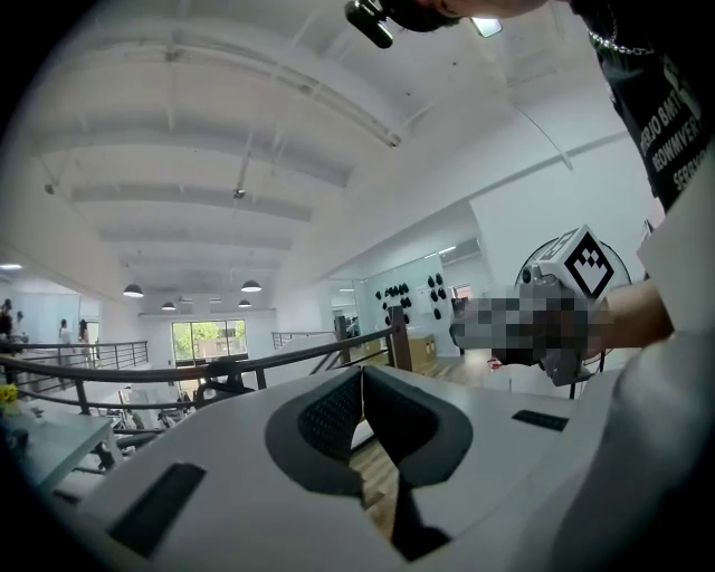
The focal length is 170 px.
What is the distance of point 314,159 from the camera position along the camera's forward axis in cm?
227.4

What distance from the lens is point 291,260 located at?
479.6 cm

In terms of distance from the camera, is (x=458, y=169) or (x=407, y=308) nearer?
(x=458, y=169)

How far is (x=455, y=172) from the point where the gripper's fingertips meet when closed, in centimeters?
199.2

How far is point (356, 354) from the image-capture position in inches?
182.07

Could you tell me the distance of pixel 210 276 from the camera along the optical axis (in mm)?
4821

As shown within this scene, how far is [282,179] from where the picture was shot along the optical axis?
2.552 metres

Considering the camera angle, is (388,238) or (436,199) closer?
(436,199)

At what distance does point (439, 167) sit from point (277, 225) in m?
3.738

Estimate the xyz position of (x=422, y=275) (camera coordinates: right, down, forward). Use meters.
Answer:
(1.504, -0.223, 3.808)

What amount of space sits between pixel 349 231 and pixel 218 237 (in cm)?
357.6

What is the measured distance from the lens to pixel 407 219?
190.9 cm

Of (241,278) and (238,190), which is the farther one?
(241,278)

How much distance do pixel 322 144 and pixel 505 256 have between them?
2687mm

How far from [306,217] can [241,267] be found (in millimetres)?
3074

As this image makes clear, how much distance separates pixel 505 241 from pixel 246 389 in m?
2.114

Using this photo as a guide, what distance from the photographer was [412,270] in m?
4.005

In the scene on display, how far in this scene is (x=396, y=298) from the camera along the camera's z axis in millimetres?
4401

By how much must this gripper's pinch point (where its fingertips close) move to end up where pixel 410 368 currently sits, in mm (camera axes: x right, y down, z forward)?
(665, 1029, 1898)

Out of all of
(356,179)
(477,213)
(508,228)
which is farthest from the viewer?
(356,179)

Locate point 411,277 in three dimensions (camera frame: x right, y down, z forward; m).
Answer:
(1.302, -0.179, 4.035)

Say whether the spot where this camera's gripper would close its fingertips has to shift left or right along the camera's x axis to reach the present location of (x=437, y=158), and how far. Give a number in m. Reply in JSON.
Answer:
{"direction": "right", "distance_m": 0.864}

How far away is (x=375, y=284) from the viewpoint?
192.96 inches

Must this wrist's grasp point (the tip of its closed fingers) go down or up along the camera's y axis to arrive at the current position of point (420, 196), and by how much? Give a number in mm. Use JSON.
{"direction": "up", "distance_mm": 1070}

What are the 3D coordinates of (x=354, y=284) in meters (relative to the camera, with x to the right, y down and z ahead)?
(-0.120, -0.017, 5.078)

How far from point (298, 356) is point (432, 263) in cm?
339.2

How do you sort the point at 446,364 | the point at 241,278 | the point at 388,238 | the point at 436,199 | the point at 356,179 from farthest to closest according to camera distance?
1. the point at 241,278
2. the point at 446,364
3. the point at 356,179
4. the point at 388,238
5. the point at 436,199
